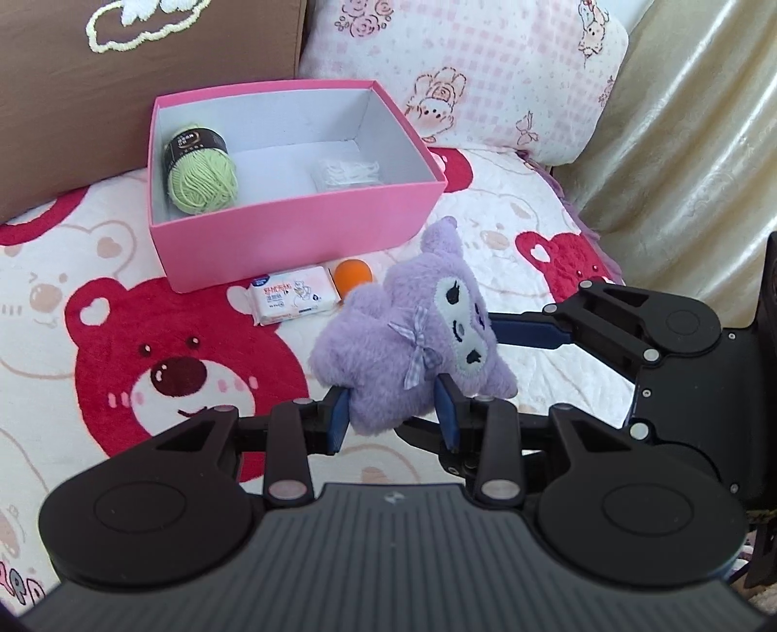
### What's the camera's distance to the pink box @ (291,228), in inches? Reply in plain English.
The depth of the pink box @ (291,228) is 12.3 in.

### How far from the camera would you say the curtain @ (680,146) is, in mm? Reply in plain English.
The curtain @ (680,146) is at a depth of 597 mm.

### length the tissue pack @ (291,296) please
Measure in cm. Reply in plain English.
The length of the tissue pack @ (291,296) is about 8.3 cm.

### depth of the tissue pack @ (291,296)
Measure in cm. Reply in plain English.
The depth of the tissue pack @ (291,296) is 34.2 cm.

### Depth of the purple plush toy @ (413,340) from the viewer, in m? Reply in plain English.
The purple plush toy @ (413,340) is at a depth of 0.149 m.

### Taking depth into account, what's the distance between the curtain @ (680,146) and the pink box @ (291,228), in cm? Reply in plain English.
The direct distance between the curtain @ (680,146) and the pink box @ (291,228) works out to 87.8 cm.

